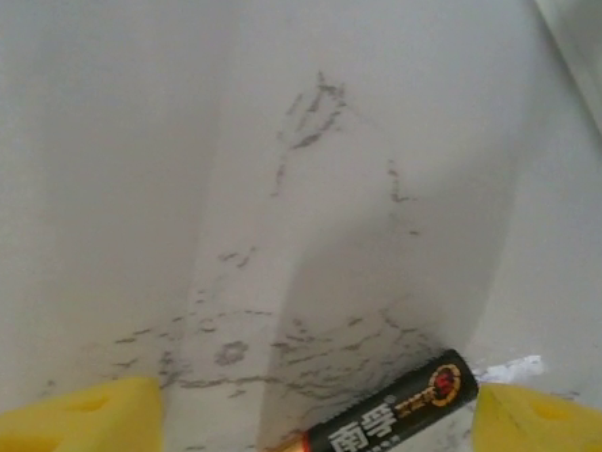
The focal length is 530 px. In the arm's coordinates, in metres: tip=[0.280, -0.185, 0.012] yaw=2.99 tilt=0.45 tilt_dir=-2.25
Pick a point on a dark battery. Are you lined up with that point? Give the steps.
Dark battery: pixel (366, 430)
Where the gripper would land: (321, 409)
Offset right in the picture ≈ 0.008 m
Offset up in the picture ≈ -0.003 m
Picture right, in the arm's axes = (cos(yaw), sin(yaw)) = (cos(2.99), sin(2.99)) = (-0.989, 0.151)
Picture up, in the arm's axes = (-sin(yaw), cos(yaw)) = (-0.151, -0.989)
Move = offset right · picture right + offset up · picture up = 0.008 · (-0.989, 0.151) + (-0.003) · (-0.151, -0.989) = (-0.007, 0.004) m
Target = tip + move = (0.280, -0.185) + (-0.007, 0.004) = (0.273, -0.181) m
Distance to move = √((-0.007)² + 0.004²) = 0.008 m
Lined up (within 0.02 m)? 0.008 < 0.02, so yes
